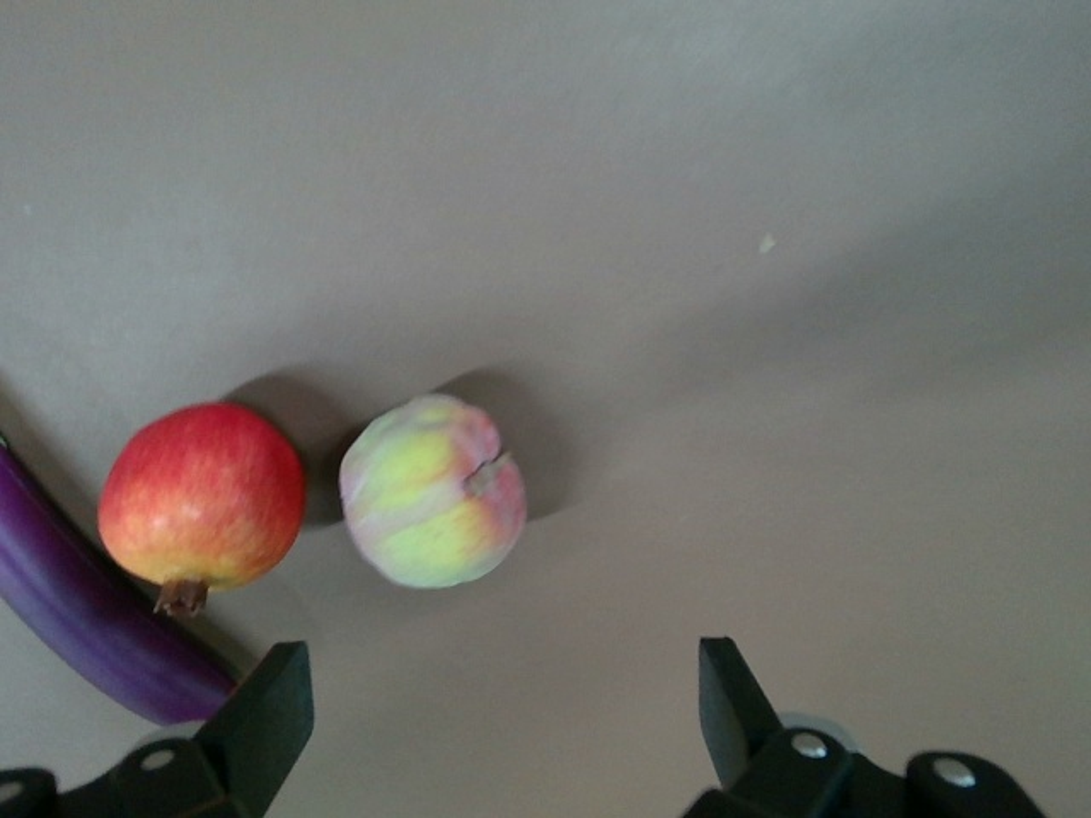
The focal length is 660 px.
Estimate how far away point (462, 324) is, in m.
0.29
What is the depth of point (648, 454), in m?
0.31
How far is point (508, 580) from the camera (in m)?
0.34
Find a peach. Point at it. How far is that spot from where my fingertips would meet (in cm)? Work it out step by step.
Where the fingertips would meet: at (506, 651), depth ≈ 16.4 cm
Peach: at (433, 495), depth ≈ 24.3 cm
Ahead = object depth - fingertip depth = 24.3 - 16.4 = 7.9 cm
Right of the fingertips ≈ -3.2 cm
Down from the fingertips ≈ -2.9 cm
Straight-line distance = √(ahead² + right² + down²) = √(7.9² + (-3.2)² + (-2.9)²) = 9.0 cm
